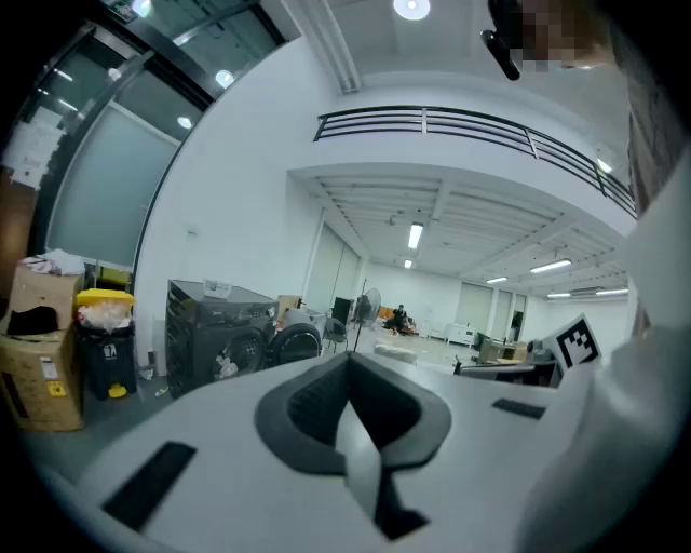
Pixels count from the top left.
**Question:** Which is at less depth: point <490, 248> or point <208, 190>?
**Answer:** Point <208, 190>

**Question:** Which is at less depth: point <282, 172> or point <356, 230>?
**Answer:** Point <282, 172>

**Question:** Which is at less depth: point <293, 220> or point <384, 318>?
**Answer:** Point <293, 220>

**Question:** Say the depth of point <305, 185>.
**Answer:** 2.25 metres

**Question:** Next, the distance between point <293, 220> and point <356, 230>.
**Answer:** 2.28 metres

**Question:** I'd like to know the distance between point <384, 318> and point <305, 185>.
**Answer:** 5.02 metres

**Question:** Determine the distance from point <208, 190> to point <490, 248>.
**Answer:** 4.74 metres

